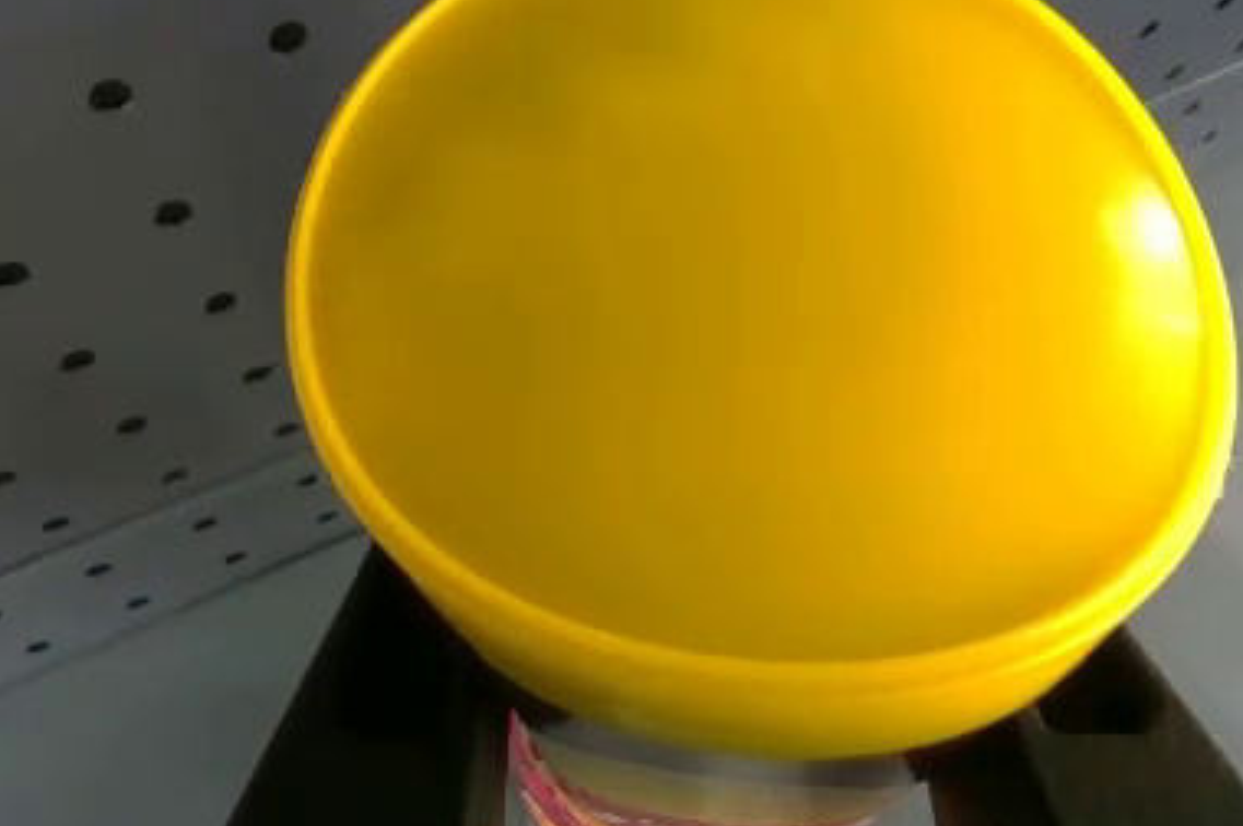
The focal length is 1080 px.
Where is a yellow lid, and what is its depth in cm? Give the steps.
Location: (762, 319)
Edge pixels: (292, 349), (1207, 245)
Size in pixels = sqrt((1207 - 292)**2 + (349 - 245)**2) = 921 px
Real size ~ 6.3 cm
Depth = focal length * real size / size in pixels = 1080 * 6.3 / 921 = 7.4 cm
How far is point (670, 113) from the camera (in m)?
0.079
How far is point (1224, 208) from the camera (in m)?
0.358
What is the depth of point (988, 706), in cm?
6.9
